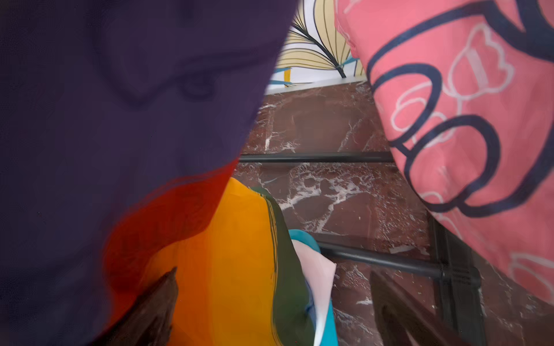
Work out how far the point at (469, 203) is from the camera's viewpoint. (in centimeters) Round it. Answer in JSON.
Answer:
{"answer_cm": 12}
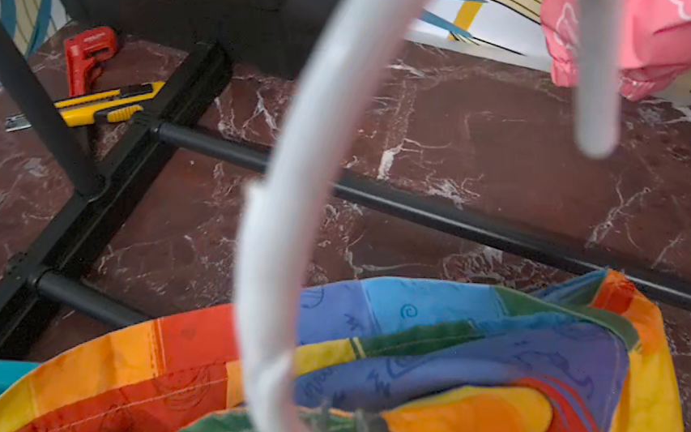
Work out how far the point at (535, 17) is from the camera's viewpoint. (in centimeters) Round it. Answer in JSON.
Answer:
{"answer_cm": 55}
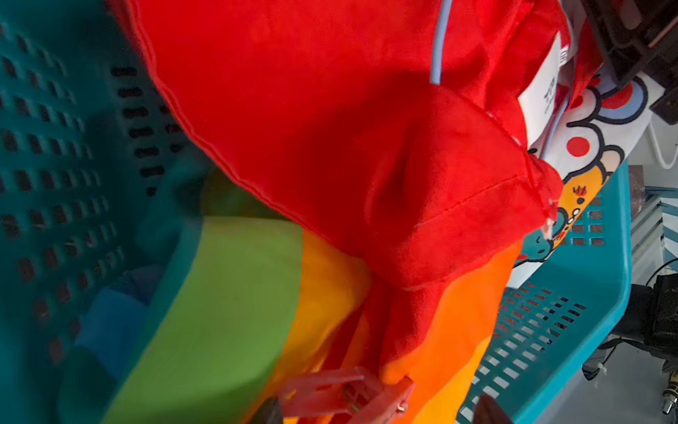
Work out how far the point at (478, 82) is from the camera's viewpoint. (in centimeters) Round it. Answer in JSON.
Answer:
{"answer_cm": 14}
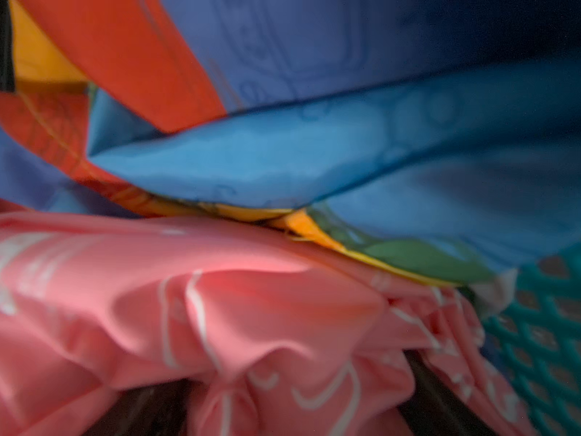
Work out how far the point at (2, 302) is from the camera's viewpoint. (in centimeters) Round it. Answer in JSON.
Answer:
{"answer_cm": 7}
